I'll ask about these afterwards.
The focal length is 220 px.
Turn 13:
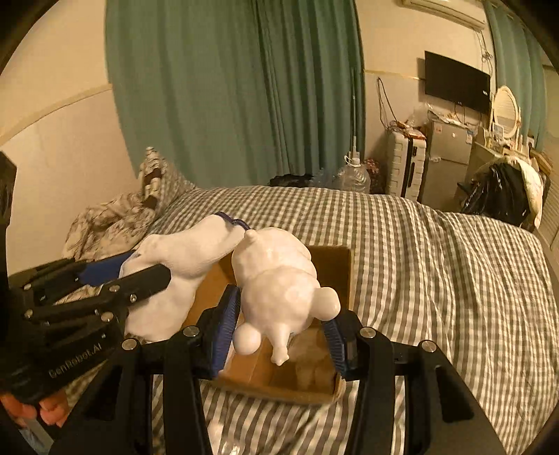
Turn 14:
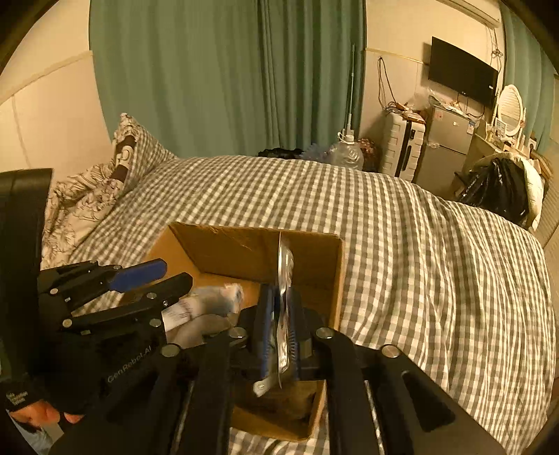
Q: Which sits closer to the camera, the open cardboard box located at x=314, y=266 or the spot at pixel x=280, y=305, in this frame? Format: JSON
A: {"answer": "spot at pixel x=280, y=305"}
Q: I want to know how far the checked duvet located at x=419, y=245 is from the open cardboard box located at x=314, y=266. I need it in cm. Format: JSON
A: {"answer_cm": 18.7}
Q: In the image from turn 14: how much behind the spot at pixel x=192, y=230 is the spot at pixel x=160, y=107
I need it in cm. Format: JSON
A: {"answer_cm": 53.5}
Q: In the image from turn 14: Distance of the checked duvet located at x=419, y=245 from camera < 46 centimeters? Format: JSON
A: {"answer": true}
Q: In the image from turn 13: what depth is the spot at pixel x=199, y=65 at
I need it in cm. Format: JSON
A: {"answer_cm": 90.9}
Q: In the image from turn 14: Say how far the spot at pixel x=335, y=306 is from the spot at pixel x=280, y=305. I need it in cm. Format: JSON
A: {"answer_cm": 7.0}
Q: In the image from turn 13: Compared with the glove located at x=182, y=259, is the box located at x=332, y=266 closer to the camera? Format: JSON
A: {"answer": false}
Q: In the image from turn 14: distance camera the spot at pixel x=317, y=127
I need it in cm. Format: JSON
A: {"answer_cm": 188.5}
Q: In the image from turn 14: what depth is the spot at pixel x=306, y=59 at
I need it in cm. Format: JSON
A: {"answer_cm": 144.0}
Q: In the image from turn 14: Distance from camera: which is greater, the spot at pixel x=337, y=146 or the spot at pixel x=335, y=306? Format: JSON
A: {"answer": "spot at pixel x=337, y=146"}
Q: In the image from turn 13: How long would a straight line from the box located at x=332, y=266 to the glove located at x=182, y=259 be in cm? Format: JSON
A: {"answer_cm": 20.9}
